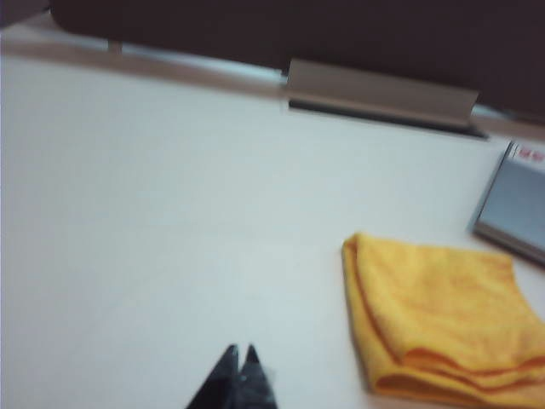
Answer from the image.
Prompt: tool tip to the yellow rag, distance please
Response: Looks like 247 mm.

